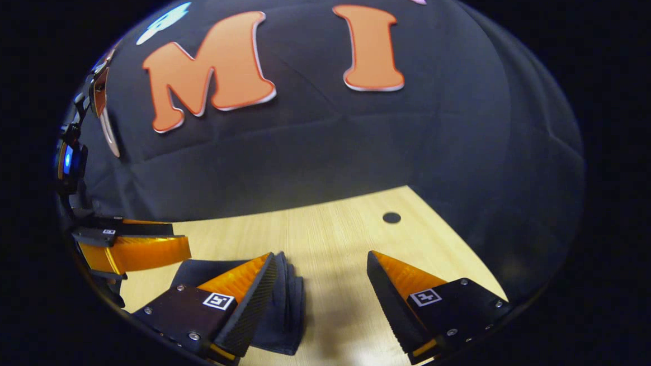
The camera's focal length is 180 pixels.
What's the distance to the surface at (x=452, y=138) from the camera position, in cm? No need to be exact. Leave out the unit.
51
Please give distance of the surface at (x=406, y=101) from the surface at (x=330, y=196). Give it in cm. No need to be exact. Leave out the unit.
41
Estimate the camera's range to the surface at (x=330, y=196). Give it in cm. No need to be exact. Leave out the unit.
59
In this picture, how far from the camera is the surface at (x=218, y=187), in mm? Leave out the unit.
482
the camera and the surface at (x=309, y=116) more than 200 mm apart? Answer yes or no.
yes
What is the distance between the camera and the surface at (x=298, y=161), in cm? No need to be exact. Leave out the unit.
48
